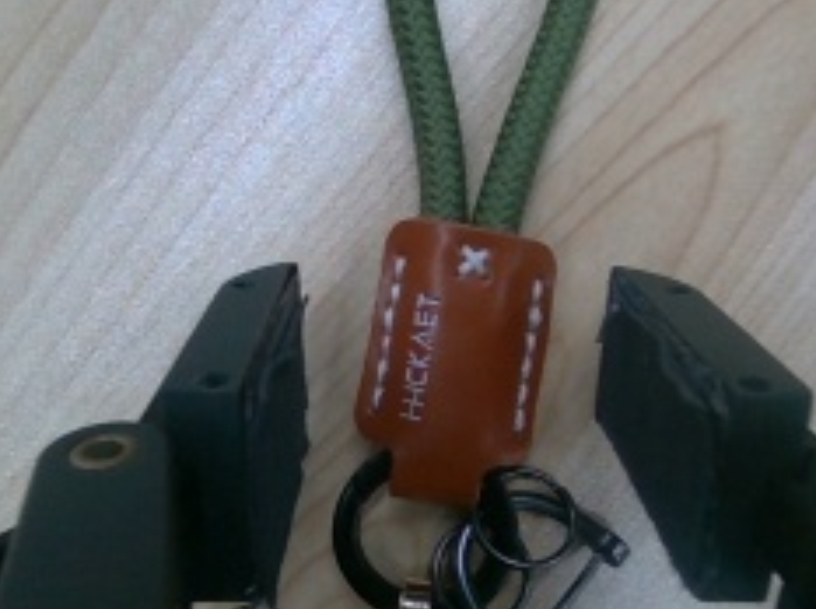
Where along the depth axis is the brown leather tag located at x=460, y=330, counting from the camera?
~10.6 centimeters.

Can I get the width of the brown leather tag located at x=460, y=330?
~2.4 centimeters.

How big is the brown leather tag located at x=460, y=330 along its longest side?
~3.9 centimeters.

